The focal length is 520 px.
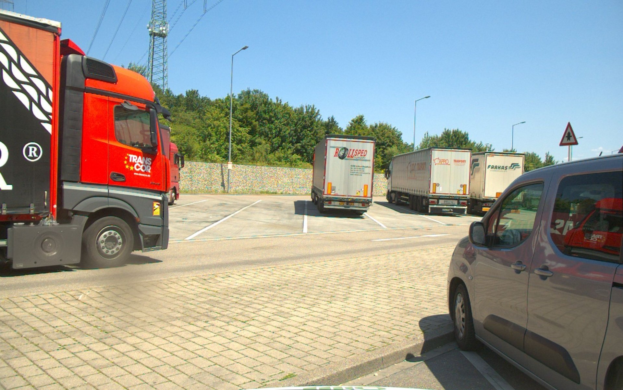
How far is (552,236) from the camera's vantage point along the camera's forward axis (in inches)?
144

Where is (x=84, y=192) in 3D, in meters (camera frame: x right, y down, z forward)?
(-4.06, 0.02, 9.16)

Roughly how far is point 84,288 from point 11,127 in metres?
2.79

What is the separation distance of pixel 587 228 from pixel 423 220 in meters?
24.5

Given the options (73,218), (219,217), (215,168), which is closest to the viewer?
(73,218)

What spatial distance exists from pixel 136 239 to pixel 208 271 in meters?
1.78

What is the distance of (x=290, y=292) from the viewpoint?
7063 mm

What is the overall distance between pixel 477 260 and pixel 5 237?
7.18 meters

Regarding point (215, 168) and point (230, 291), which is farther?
point (215, 168)

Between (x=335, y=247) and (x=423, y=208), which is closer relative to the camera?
(x=335, y=247)

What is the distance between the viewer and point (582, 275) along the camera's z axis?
10.5ft

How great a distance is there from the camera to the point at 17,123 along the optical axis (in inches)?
326

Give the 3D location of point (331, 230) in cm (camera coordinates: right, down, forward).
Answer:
(57, 140, 1999)

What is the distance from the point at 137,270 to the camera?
9315 mm

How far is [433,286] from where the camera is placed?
8.02 m

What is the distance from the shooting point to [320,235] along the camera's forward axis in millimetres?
17817

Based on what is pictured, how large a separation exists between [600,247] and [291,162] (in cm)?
5528

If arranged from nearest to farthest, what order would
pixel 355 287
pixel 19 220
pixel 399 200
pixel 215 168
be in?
pixel 355 287 < pixel 19 220 < pixel 399 200 < pixel 215 168

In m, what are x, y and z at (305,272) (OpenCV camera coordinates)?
(-0.19, 1.30, 8.82)

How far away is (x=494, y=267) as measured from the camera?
456 cm

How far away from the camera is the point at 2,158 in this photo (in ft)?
26.7

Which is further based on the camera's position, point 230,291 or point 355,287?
point 355,287

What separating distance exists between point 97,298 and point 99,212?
153 inches
